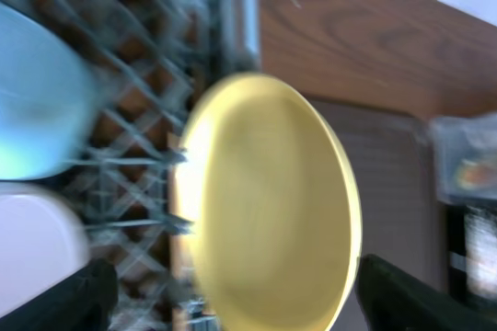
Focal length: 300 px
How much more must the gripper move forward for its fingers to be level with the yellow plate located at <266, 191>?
12 cm

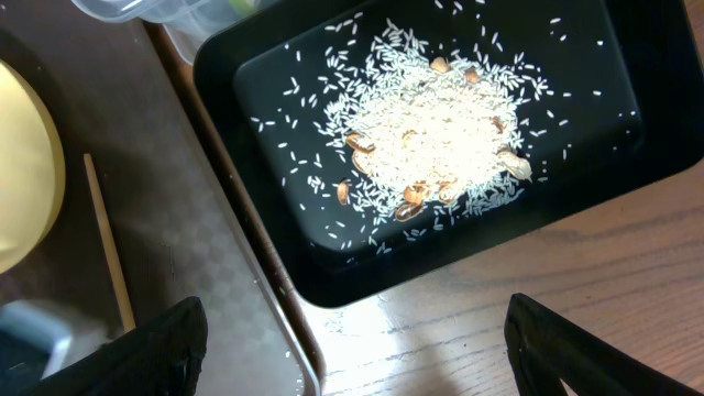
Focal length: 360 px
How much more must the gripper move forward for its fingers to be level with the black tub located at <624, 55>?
18 cm

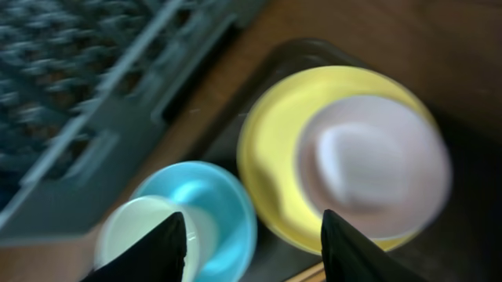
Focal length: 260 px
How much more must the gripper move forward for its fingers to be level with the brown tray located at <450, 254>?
9 cm

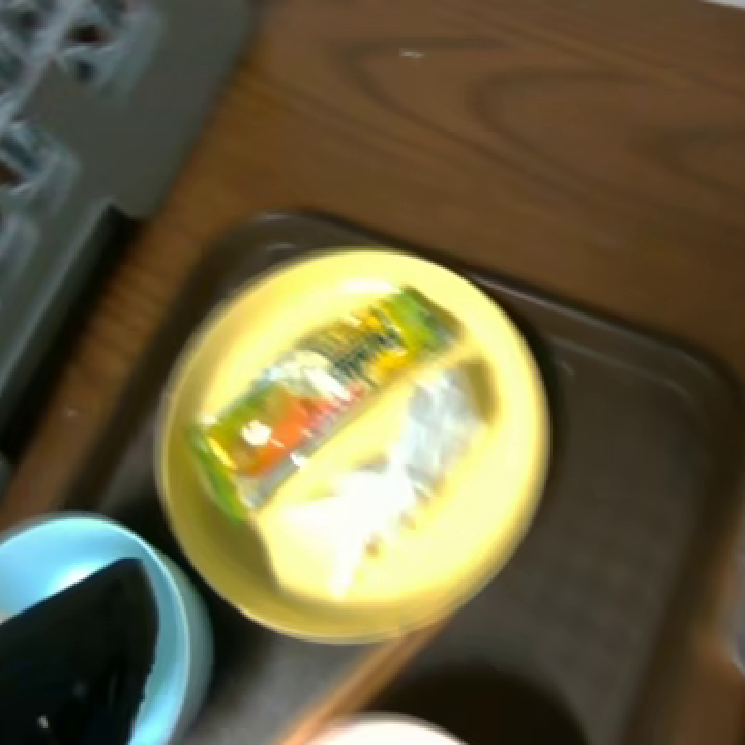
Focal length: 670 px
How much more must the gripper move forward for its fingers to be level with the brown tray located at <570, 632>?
15 cm

